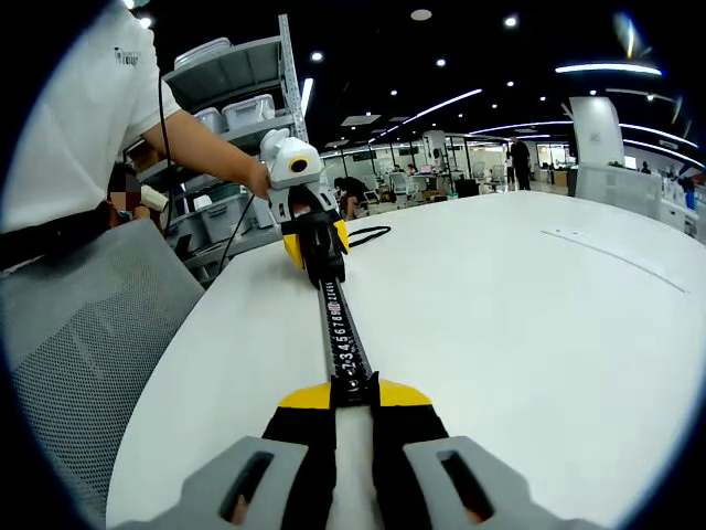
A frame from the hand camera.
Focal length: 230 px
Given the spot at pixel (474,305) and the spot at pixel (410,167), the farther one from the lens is the spot at pixel (410,167).
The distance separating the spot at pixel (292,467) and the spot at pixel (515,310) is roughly 0.184m.
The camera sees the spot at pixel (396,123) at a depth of 4.993m.
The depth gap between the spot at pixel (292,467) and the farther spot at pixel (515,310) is 0.111m.
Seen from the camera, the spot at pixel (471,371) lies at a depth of 0.118m.
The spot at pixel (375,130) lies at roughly 5.188m from the camera.
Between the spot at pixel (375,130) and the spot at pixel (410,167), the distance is 1.362m.
